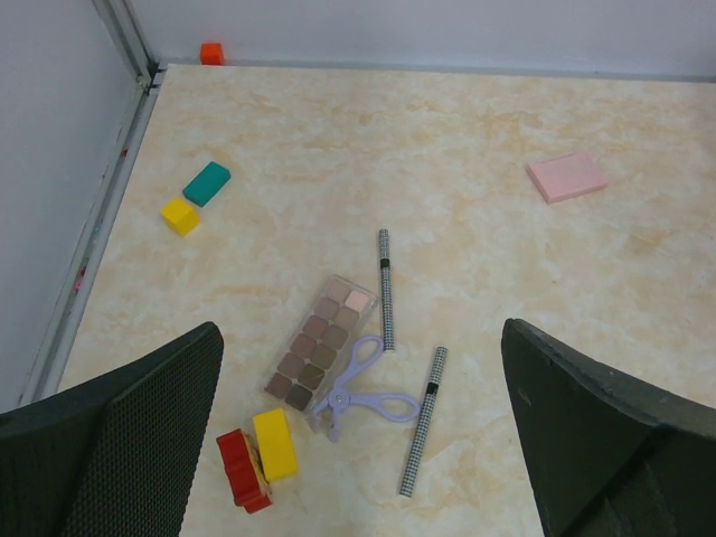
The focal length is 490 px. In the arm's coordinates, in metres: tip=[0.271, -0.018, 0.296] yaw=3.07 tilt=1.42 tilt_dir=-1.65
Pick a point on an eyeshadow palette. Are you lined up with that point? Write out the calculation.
Eyeshadow palette: at (312, 355)
Where the gripper would land, going straight down: (357, 474)
Gap right in the picture ≈ -0.040 m
Gap up in the picture ≈ 0.099 m
Picture right, in the arm's axes = (cos(yaw), sin(yaw)) = (cos(3.07), sin(3.07)) = (-0.997, 0.072)
Picture up, in the arm's axes = (-sin(yaw), cos(yaw)) = (-0.072, -0.997)
Move = gap right × picture right + gap up × picture up = -0.040 × (-0.997, 0.072) + 0.099 × (-0.072, -0.997) = (0.033, -0.102) m
Target = tip + move = (0.271, -0.018) + (0.033, -0.102) = (0.304, -0.120) m
Length of the move = √(0.033² + (-0.102)²) = 0.107 m
Lined up (within 0.02 m)? 0.107 ≥ 0.02, so no
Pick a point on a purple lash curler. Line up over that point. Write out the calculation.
Purple lash curler: at (338, 399)
Where the gripper would land, going straight down: (357, 474)
Gap right in the picture ≈ -0.016 m
Gap up in the picture ≈ 0.057 m
Picture right, in the arm's axes = (cos(yaw), sin(yaw)) = (cos(3.07), sin(3.07)) = (-0.997, 0.072)
Picture up, in the arm's axes = (-sin(yaw), cos(yaw)) = (-0.072, -0.997)
Move = gap right × picture right + gap up × picture up = -0.016 × (-0.997, 0.072) + 0.057 × (-0.072, -0.997) = (0.012, -0.058) m
Target = tip + move = (0.271, -0.018) + (0.012, -0.058) = (0.283, -0.076) m
Length of the move = √(0.012² + (-0.058)²) = 0.059 m
Lined up already (within 0.02 m)? 0.059 ≥ 0.02, so no
